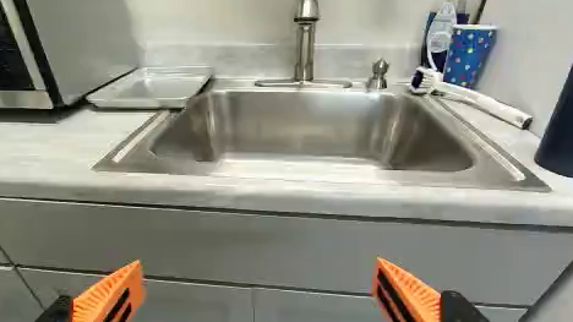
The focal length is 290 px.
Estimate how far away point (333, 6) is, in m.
0.771
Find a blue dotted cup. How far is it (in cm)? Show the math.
Pixel: (471, 45)
Edges: (450, 49), (487, 58)
Span in the image = sqrt((487 - 450)^2 + (58 - 49)^2) = 38 px
Physical span: about 8.2 cm
Distance = focal length * physical span / span in the image = 290 * 8.2 / 38 = 62.6 cm
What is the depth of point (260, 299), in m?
0.519
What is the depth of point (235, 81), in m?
0.826
